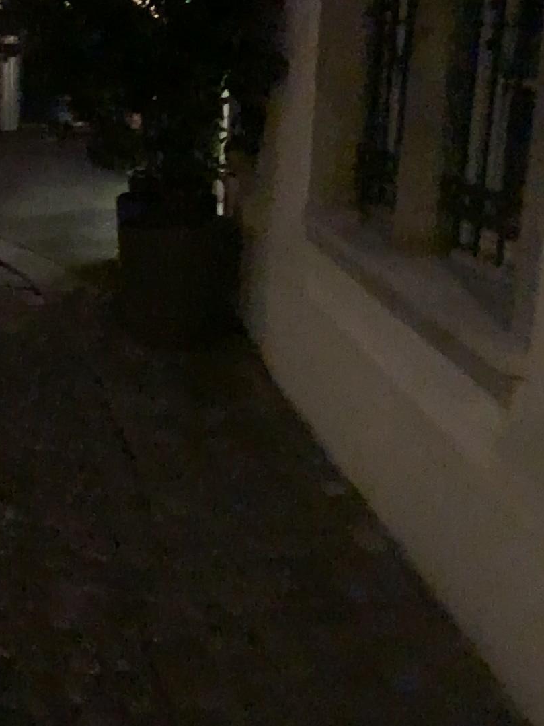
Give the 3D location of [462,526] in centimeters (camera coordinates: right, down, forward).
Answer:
(43, 37, 254)

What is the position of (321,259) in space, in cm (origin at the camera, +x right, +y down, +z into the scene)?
(17, -35, 366)

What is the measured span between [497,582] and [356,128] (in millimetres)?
1860

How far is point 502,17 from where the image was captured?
101 inches

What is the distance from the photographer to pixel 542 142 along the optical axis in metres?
2.40

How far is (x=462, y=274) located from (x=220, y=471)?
3.62 feet

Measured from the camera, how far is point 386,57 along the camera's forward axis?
3.44 m

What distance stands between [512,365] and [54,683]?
1.16 m

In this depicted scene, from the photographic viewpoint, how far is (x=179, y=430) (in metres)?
3.78

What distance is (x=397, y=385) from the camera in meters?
2.93

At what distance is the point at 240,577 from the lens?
9.13 feet

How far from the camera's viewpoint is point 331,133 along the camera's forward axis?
387cm

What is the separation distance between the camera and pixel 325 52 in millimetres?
3893

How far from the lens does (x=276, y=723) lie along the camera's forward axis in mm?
2211

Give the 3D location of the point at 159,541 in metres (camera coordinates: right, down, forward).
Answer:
(-0.31, 0.48, 2.95)
